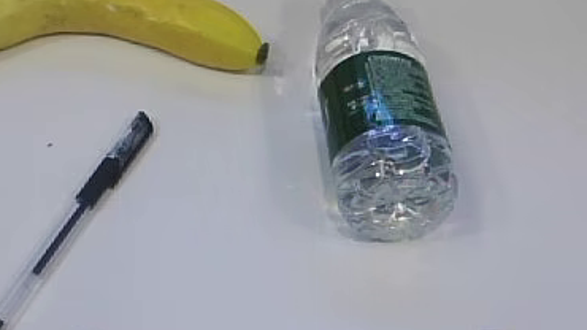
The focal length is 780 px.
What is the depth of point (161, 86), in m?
0.468
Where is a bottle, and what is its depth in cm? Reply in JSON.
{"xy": [391, 156], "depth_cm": 36.1}
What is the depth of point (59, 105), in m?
0.458
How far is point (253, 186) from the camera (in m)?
0.419
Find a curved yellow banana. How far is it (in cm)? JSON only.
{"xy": [116, 0], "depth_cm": 46.8}
